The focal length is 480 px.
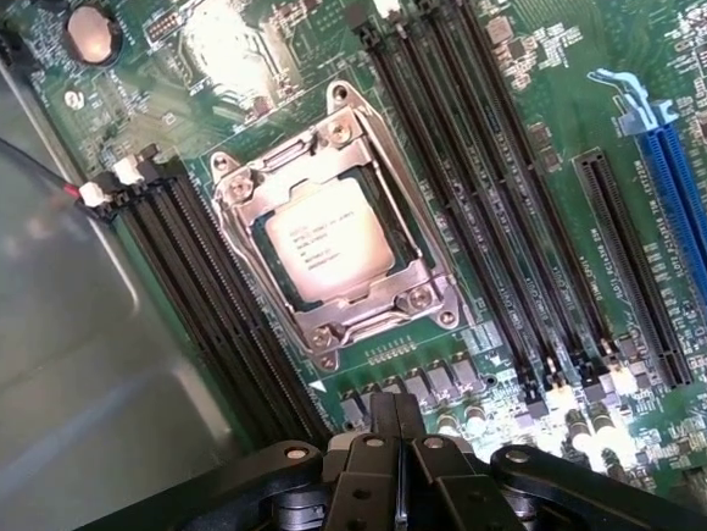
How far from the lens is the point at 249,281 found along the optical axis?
211 mm

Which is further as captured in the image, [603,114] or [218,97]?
[218,97]

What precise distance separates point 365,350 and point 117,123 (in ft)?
0.469

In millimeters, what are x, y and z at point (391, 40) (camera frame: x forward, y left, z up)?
(166, -13, 77)

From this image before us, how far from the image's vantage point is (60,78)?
205 millimetres

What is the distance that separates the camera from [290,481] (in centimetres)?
9.9

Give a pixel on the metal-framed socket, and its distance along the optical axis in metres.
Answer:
(334, 126), 0.178 metres

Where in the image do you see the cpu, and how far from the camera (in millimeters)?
[323, 238], 188 millimeters

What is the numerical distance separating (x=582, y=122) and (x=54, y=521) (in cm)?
21.8

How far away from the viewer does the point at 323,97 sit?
0.596 ft

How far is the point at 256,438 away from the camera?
231 mm

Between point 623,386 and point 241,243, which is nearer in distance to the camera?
point 623,386

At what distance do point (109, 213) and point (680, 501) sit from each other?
262mm

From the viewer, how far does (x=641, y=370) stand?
0.587 ft

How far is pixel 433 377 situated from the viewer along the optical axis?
0.199 m

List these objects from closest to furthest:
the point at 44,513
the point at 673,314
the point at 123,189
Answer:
the point at 44,513 < the point at 673,314 < the point at 123,189

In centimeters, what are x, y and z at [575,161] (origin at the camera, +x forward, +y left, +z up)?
(16.7, -7.8, 3.6)

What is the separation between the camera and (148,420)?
0.651 feet

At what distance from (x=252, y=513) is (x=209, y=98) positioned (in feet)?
0.514
